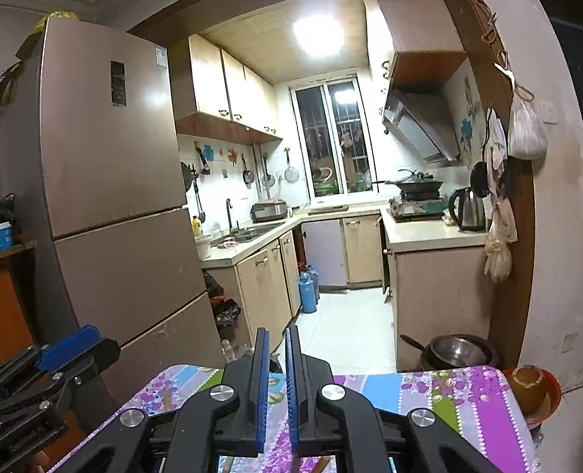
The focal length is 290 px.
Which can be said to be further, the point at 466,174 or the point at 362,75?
the point at 362,75

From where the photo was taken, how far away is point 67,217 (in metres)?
0.595

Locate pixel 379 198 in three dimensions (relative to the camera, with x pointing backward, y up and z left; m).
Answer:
(-3.046, 0.418, -0.940)

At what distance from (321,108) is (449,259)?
2494mm

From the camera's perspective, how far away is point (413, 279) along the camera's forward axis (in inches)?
50.16

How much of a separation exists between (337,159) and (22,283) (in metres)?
3.097

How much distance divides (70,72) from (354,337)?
7.094 feet

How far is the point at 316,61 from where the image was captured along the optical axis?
8.430 feet

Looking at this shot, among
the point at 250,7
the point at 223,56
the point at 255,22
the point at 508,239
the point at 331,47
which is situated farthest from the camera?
the point at 331,47

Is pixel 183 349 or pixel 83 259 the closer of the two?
pixel 83 259

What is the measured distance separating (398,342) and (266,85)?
2716mm

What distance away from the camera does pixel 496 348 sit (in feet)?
3.645

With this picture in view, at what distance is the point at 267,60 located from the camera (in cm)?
239.6

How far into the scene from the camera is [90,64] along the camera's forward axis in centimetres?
63.1

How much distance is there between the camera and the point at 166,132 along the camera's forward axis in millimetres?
975

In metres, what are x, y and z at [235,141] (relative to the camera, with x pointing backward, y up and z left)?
(-2.829, 0.961, 0.556)

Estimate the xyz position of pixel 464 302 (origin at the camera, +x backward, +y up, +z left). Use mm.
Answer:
(-1229, -303, -848)

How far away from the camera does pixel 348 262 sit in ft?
9.294

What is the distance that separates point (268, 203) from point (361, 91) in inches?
64.23

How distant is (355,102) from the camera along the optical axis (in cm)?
302.1

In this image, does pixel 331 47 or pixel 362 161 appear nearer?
pixel 331 47

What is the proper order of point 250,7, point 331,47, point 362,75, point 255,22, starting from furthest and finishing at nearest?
point 362,75, point 331,47, point 255,22, point 250,7

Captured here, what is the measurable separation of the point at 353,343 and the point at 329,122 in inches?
93.41
